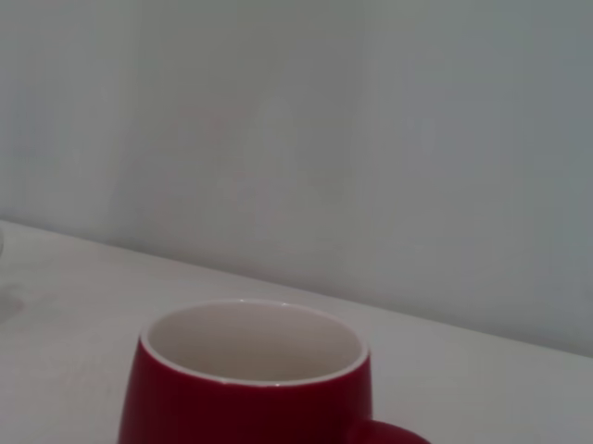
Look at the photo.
Query: Which one's nearer, the surface at (17,24) or the surface at (408,355)?
Result: the surface at (408,355)
Query: Tell me how far it is between the surface at (574,297) and the surface at (404,265). Report lengths in meters.
Result: 0.146m
Query: Depth of the surface at (574,297) from the viewer (meters)?
Result: 0.485m
Query: Estimate the distance that separates the surface at (524,289) and the surface at (17,24). Report lengths in meters.
Result: 0.594m
Query: camera to the surface at (311,201) distance pls
Report lengths in meters.
Result: 0.545m
